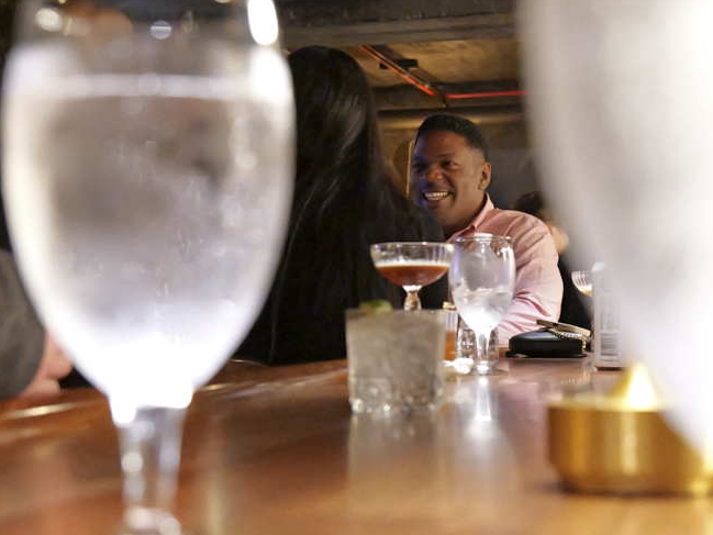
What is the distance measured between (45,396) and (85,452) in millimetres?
572

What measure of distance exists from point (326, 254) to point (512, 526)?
6.35 ft

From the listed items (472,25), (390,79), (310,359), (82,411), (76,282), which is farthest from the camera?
(390,79)

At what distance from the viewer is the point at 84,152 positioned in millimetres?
267

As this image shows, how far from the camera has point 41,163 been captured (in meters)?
0.27

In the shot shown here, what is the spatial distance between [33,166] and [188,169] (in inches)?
1.6

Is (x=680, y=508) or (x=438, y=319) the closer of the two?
(x=680, y=508)

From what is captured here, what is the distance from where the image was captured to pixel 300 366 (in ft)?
4.45

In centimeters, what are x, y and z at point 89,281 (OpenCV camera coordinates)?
(-7, 0, 27)

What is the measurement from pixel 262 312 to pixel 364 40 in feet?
16.6

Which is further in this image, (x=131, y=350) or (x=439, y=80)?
(x=439, y=80)

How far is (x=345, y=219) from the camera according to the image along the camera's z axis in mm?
2309

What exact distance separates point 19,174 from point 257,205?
65mm

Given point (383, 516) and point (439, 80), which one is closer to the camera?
point (383, 516)

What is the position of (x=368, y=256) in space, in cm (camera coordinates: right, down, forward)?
(3, -2, 224)

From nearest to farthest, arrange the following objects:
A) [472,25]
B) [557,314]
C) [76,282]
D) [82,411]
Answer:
[76,282], [82,411], [557,314], [472,25]

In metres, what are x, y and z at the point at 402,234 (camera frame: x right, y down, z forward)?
(0.11, -0.08, 2.35)

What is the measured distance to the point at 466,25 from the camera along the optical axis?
6666 mm

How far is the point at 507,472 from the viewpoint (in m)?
0.44

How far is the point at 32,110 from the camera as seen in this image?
27 centimetres

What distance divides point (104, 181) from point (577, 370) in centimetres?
116

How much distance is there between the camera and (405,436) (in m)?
0.61

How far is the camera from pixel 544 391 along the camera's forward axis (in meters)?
0.97
